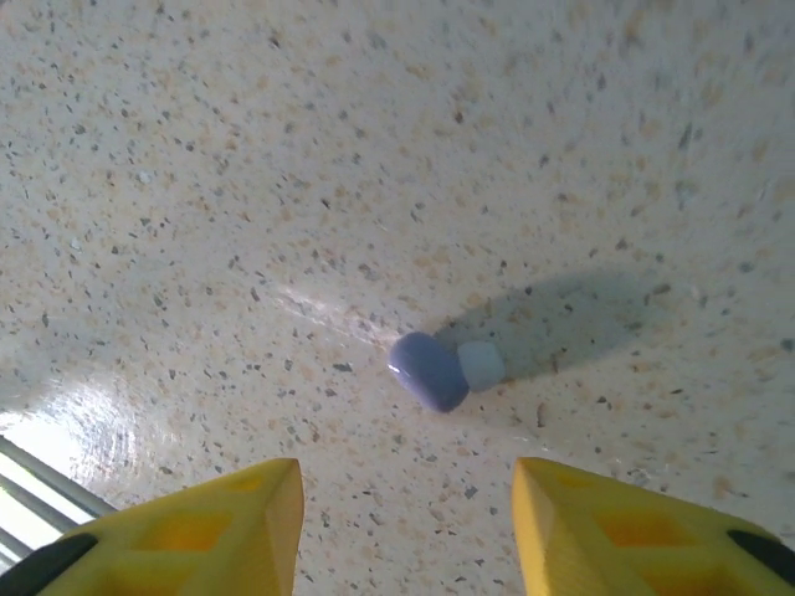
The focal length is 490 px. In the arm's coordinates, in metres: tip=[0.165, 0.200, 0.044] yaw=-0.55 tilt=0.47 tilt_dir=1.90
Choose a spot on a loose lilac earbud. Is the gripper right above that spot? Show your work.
Loose lilac earbud: pixel (431, 370)
Spot straight below the gripper: (456, 413)
Error right in the image ≈ -0.002 m
Error up in the image ≈ 0.015 m
Image right, in the arm's axes = (cos(yaw), sin(yaw)) = (cos(-0.55), sin(-0.55)) = (0.853, -0.523)
Image up, in the arm's axes = (-sin(yaw), cos(yaw)) = (0.523, 0.853)
Move = error right × image right + error up × image up = -0.002 × (0.853, -0.523) + 0.015 × (0.523, 0.853) = (0.006, 0.014) m
Goal = tip + move = (0.165, 0.200) + (0.006, 0.014) = (0.171, 0.214) m
Length of the move = √(0.006² + 0.014²) = 0.015 m
Lined up (within 0.02 m)? 0.015 < 0.02, so yes
